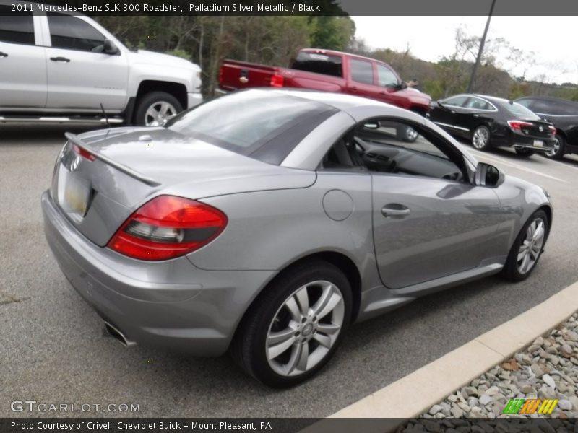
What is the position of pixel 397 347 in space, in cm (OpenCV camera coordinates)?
(68, 83, 334)

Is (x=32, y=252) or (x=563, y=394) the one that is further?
(x=32, y=252)

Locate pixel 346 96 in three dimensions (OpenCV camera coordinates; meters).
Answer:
(0.38, -0.79, 3.48)

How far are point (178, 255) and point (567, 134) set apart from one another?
50.2ft

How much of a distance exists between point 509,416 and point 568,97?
45.4m

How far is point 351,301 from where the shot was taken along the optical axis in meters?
2.90

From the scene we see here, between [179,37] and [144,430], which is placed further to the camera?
[179,37]

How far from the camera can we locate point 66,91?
7.23 meters

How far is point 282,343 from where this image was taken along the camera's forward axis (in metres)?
2.61

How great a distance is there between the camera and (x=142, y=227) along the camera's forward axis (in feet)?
7.59

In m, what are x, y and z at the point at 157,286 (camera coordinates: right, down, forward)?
(-0.56, 0.30, 2.26)

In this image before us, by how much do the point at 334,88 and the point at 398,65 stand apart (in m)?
25.9

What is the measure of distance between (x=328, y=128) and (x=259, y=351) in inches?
49.0

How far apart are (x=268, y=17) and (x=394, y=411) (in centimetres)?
1860

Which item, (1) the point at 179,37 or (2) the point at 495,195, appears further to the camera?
(1) the point at 179,37

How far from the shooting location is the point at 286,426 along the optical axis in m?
2.52

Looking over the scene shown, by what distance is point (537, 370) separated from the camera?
3.22 m

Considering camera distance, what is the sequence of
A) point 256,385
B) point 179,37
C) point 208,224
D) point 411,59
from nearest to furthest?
point 208,224
point 256,385
point 179,37
point 411,59

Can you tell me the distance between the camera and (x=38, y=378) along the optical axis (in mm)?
2586

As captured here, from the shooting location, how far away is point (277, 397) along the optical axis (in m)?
2.70

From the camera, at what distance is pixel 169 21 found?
16.5 metres

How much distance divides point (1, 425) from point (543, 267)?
474 cm

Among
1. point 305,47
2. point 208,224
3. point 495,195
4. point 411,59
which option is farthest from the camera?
point 411,59
